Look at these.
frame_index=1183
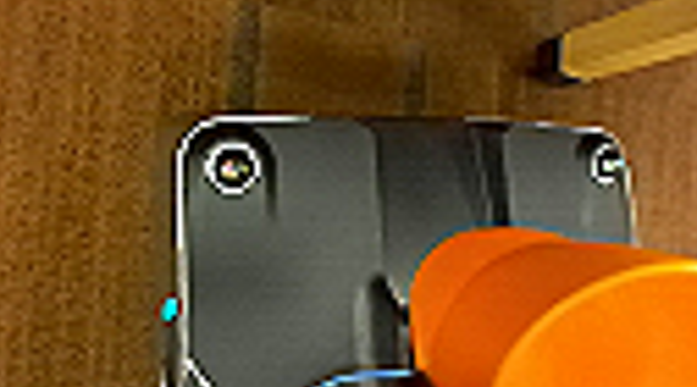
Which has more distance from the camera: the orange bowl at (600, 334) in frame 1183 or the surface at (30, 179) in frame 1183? The surface at (30, 179) in frame 1183
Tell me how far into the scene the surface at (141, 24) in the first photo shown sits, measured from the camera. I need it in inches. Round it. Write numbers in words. Twenty-nine inches
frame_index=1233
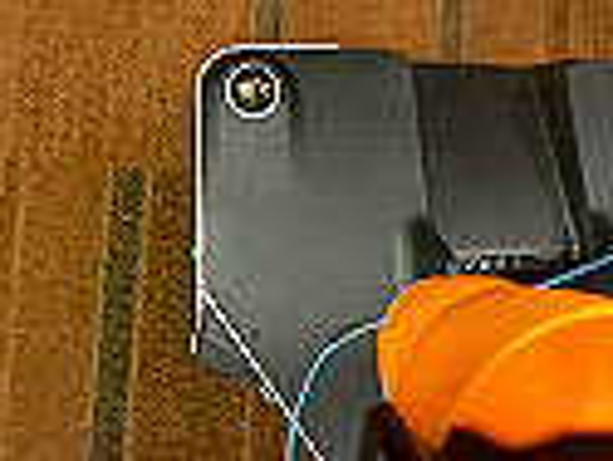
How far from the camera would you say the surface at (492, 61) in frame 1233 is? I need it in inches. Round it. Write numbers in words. Thirty-one inches
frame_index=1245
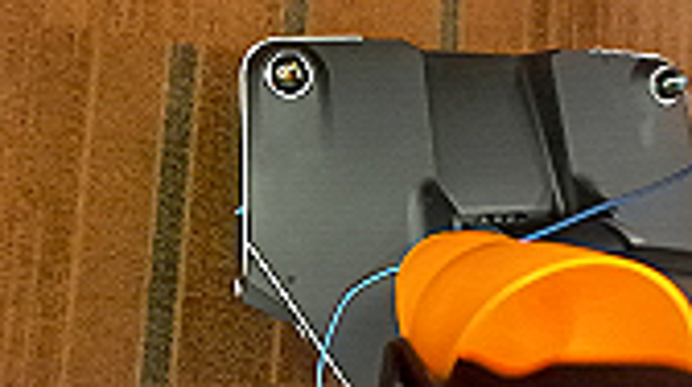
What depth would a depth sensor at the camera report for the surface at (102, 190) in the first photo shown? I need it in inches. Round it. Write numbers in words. Twenty-nine inches
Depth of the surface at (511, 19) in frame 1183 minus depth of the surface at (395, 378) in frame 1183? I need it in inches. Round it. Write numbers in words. Eighteen inches
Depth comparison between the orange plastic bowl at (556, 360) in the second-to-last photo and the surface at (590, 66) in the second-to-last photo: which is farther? The surface at (590, 66) in the second-to-last photo
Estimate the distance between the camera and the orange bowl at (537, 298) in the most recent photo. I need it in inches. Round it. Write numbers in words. Six inches
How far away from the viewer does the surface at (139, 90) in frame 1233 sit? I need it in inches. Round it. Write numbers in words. Twenty-seven inches
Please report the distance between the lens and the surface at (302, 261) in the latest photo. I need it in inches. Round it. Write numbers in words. Sixteen inches
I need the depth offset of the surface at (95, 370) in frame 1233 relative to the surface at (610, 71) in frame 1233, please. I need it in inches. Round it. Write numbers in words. Six inches
